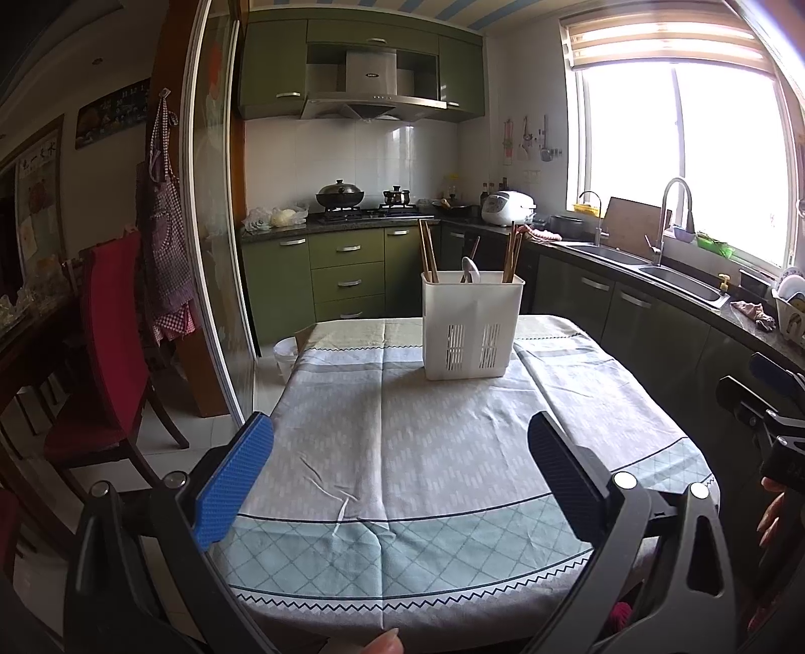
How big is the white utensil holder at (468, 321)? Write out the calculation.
Physical size ≈ 13.7 cm
Edges: (422, 325), (516, 324)
Apparent size = sqrt((516 - 422)^2 + (325 - 324)^2) = 94 px
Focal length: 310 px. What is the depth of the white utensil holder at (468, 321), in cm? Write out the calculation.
Depth = focal length * physical size / apparent size = 310 * 13.7 / 94 = 45.2 cm
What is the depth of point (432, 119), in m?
2.11
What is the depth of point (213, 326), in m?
0.85
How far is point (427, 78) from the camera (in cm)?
173.9
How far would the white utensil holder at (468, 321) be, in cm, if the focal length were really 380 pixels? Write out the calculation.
Depth = focal length * physical size / apparent size = 380 * 13.7 / 94 = 55.4 cm
